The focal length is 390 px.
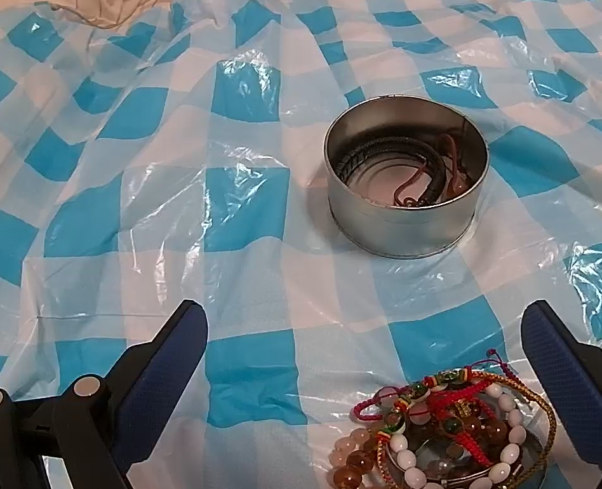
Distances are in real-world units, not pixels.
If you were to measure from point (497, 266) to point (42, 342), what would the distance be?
0.280m

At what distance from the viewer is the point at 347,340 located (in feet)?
0.649

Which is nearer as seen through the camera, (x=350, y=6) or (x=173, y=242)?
(x=173, y=242)

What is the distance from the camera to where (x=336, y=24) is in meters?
0.424

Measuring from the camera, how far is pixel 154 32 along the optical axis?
0.421 m

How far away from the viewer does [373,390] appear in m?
0.182

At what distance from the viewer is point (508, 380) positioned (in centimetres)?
16.0

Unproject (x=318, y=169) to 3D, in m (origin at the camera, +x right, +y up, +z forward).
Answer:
(0.012, 0.053, 0.273)

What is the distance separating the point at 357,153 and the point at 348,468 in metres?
0.198

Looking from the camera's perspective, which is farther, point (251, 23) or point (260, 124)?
point (251, 23)

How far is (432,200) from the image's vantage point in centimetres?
23.9

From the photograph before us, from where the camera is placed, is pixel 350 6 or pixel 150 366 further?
pixel 350 6

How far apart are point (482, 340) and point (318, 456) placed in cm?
10.2

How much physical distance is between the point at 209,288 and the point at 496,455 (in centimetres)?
17.4

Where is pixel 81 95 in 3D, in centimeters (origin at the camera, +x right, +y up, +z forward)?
(-24.7, 15.1, 35.9)

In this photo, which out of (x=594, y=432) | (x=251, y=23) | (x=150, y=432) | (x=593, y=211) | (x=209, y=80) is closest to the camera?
(x=594, y=432)

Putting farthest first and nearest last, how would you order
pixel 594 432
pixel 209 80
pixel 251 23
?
pixel 251 23 > pixel 209 80 > pixel 594 432

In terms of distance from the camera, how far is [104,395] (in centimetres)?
7.3

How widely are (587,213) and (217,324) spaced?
24.2 cm

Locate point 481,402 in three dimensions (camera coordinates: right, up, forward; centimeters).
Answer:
(8.0, -7.7, 15.8)

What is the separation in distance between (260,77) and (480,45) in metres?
0.226

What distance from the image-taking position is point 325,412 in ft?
0.586

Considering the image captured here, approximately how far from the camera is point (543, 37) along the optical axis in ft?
1.186
